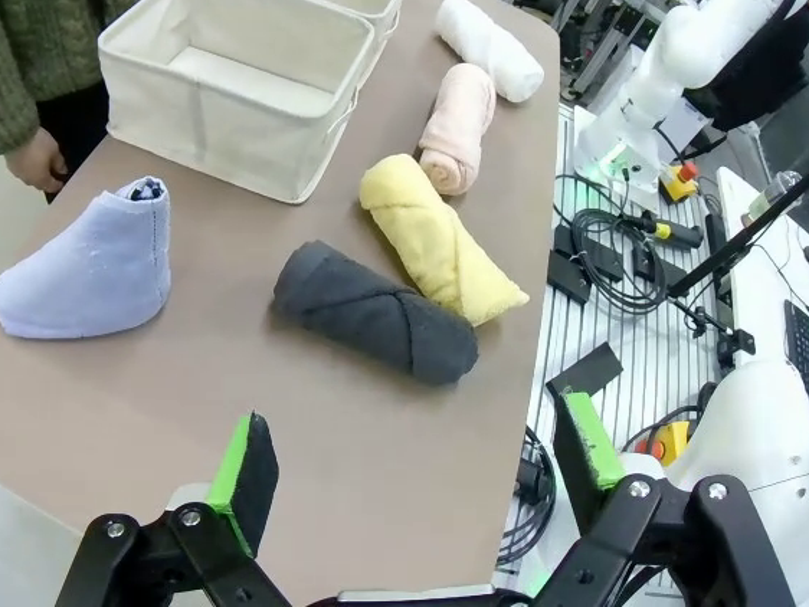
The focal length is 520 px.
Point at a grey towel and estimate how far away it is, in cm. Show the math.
Location: (334, 297)
Opposite edges: (283, 269), (471, 368)
Span in the image = sqrt((471 - 283)**2 + (368 - 269)**2) = 212 px
Physical span ~ 20.7 cm
Distance = focal length * physical span / span in the image = 520 * 20.7 / 212 = 50.8 cm
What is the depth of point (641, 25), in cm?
217.4
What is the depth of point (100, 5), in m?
0.621
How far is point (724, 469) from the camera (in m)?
0.383
